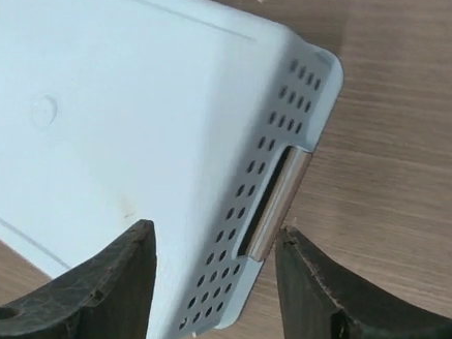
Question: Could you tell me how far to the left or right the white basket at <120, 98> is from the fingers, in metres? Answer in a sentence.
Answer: Seen from the wrist camera, the white basket at <120, 98> is offset from the fingertips by 0.056 m to the left.

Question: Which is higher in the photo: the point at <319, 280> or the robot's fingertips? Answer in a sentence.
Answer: The robot's fingertips are higher in the photo.

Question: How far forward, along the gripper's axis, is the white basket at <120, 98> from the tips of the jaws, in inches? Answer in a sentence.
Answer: Measured along the approach axis, the fingertips are short of the white basket at <120, 98> by 4.8 in.

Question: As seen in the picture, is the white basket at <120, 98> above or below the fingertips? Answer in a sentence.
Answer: The white basket at <120, 98> appears above the fingertips in the picture.

